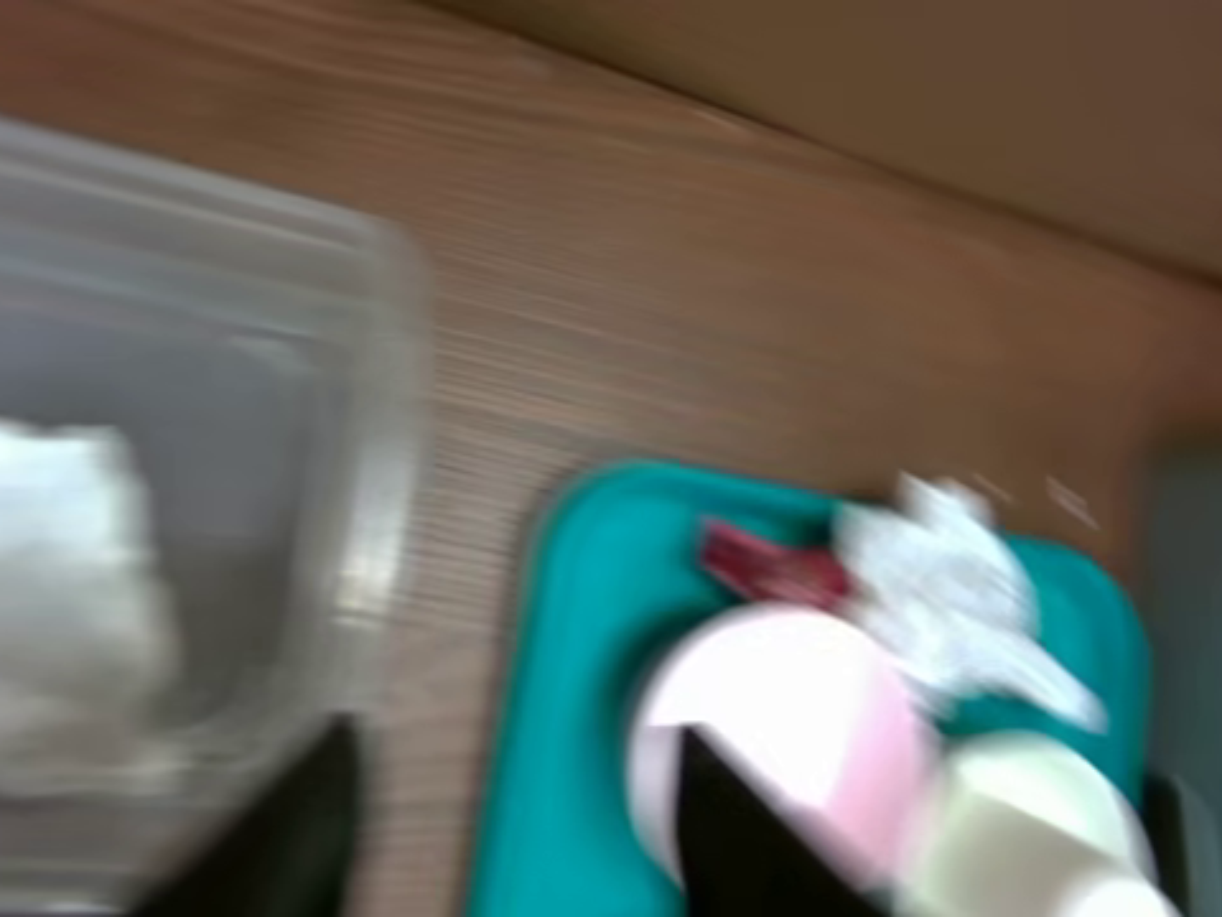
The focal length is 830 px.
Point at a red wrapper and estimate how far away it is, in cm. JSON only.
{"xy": [744, 559], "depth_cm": 34.5}
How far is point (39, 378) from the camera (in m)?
0.292
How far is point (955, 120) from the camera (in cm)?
35.9
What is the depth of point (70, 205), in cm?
28.6
